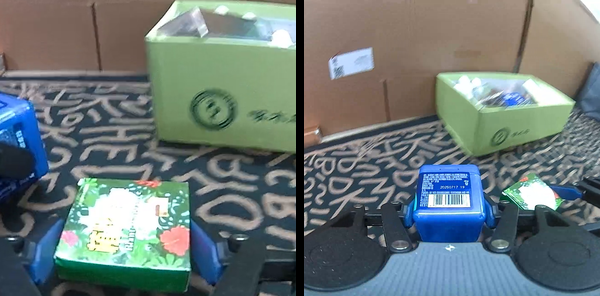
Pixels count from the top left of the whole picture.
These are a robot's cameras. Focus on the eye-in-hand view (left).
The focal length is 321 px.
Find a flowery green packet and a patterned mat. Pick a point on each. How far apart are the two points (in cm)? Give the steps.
Flowery green packet: at (130, 227), depth ≈ 12.1 cm
Patterned mat: at (295, 210), depth ≈ 17.9 cm
Offset across the image ≈ 10.7 cm
Depth offset = 17.9 - 12.1 = 5.8 cm
Straight-line distance = sqrt(offset across the image^2 + depth offset^2) = sqrt(10.7^2 + 5.8^2) = 12.2 cm
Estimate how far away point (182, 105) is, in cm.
23.1
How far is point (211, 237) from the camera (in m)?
0.10
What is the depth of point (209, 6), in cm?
31.3
